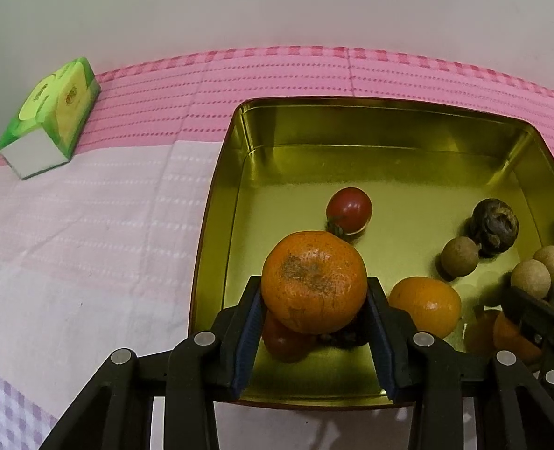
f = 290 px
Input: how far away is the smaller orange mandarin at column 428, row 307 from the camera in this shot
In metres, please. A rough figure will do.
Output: Depth: 0.12m.
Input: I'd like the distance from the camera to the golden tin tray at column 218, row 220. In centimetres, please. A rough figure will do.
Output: I'd estimate 15cm.
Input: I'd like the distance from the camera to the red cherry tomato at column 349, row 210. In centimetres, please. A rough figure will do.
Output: I'd estimate 16cm.
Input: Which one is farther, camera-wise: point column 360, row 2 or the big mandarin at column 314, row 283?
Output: The more distant is point column 360, row 2.
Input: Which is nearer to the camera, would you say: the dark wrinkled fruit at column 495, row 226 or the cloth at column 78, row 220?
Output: The dark wrinkled fruit, by the look of it.
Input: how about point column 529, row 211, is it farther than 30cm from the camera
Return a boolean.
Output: False
